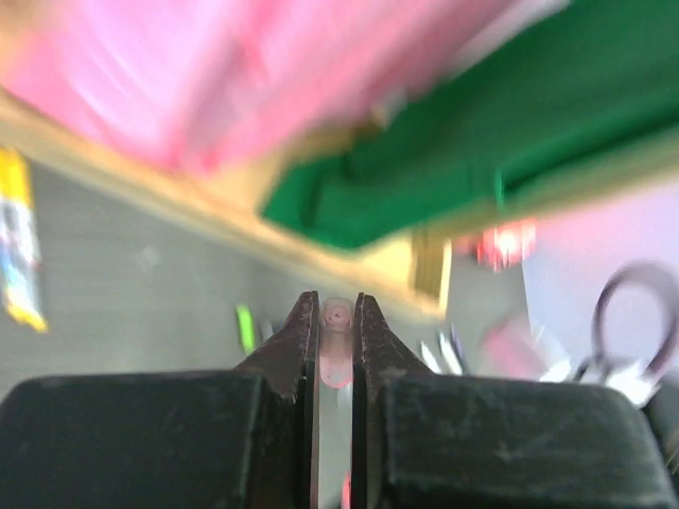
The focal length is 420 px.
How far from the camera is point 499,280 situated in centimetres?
73.7

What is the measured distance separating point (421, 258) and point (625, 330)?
402mm

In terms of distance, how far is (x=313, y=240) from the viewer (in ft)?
1.469

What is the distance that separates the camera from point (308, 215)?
1.580 ft

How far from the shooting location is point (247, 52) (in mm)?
201

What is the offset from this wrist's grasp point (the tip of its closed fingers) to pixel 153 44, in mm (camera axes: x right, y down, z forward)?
(-53, -80, -27)

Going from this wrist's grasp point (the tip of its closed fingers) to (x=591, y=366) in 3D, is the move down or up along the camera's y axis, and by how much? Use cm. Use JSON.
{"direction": "down", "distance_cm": 4.0}

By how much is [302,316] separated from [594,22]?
377mm

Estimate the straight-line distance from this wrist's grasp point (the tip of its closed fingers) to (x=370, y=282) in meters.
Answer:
0.328

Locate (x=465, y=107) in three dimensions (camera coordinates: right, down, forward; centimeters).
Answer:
(12.8, -15.2, 42.4)

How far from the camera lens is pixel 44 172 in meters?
0.347

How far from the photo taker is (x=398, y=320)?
1.857ft

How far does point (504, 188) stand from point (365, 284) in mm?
249

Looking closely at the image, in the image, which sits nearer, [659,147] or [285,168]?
[659,147]

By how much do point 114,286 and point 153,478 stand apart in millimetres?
382

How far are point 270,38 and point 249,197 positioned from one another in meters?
0.278

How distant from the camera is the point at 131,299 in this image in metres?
0.370

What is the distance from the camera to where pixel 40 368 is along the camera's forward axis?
321 mm

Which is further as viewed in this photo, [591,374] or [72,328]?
[72,328]

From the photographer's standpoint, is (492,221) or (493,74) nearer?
(493,74)

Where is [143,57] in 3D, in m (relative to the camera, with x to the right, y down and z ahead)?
(-0.060, -0.060, 0.125)

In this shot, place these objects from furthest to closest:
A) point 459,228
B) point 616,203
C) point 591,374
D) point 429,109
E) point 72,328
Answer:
1. point 616,203
2. point 459,228
3. point 429,109
4. point 72,328
5. point 591,374

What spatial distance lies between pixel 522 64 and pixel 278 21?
11.60 inches

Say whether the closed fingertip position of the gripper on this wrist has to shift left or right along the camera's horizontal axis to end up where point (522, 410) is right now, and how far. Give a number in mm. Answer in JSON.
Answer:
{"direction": "right", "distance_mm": 17}

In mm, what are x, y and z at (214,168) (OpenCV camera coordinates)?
(-125, -88, 415)

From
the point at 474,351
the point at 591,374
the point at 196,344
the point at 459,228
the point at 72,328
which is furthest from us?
the point at 474,351

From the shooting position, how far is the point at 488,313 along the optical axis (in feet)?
2.288
